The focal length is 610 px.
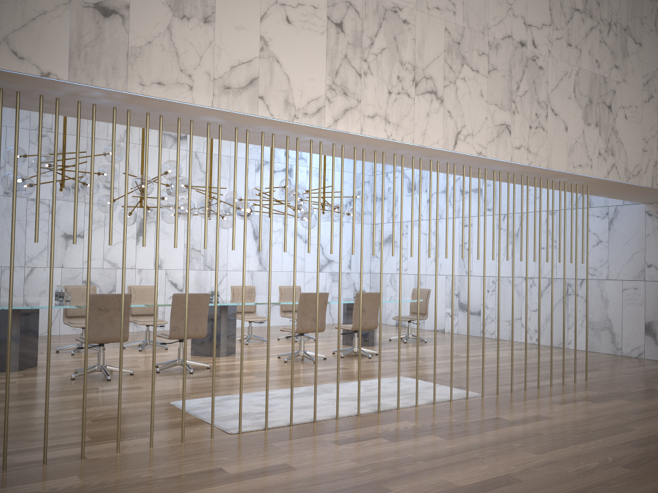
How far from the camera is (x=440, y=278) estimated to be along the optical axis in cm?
1355

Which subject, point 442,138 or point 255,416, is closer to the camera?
point 255,416

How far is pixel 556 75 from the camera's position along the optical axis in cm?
691

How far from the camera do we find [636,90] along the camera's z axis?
25.9 ft

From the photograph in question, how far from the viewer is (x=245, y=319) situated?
1057 cm

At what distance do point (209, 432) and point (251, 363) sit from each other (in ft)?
11.6

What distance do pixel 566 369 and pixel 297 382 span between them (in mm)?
3952

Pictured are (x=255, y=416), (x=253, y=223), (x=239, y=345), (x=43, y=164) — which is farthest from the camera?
(x=253, y=223)

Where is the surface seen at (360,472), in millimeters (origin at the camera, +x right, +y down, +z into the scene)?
(208, 1486, 4001)

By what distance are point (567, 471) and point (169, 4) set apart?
13.9ft

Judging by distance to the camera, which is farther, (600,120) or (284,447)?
(600,120)

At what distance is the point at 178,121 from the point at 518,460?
351 centimetres

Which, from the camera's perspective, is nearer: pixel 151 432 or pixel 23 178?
pixel 151 432

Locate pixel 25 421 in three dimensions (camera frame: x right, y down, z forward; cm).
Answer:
(-255, 147, 512)

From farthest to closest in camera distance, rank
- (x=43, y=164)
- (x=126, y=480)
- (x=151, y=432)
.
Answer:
(x=43, y=164), (x=151, y=432), (x=126, y=480)

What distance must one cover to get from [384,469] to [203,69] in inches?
122

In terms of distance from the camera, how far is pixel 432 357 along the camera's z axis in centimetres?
942

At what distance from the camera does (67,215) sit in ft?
37.5

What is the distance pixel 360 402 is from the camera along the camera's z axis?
6.04 meters

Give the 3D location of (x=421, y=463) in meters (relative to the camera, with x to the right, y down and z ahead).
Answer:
(0.64, 1.50, 4.23)

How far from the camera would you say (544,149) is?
6.76 meters

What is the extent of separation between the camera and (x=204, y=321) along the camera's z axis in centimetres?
778

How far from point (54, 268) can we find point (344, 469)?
895cm
